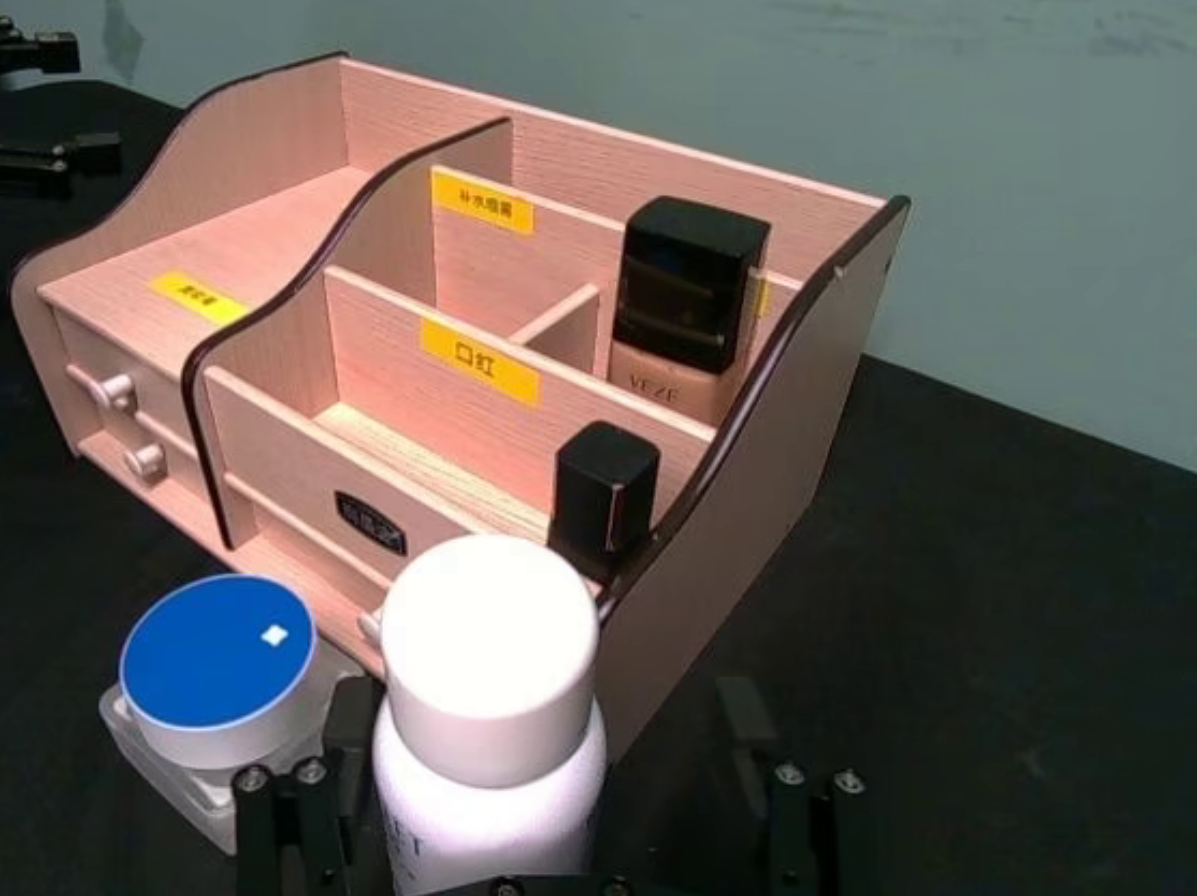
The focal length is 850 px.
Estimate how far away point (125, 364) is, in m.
0.32
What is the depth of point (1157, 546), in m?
0.34
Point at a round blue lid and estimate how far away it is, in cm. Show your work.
Location: (220, 649)
Edges: (123, 651), (312, 651)
Apparent size = 312 - 123 = 189 px
Actual size ≈ 5.3 cm
Depth = focal length * actual size / apparent size = 850 * 5.3 / 189 = 23.8 cm
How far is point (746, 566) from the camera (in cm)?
30.6
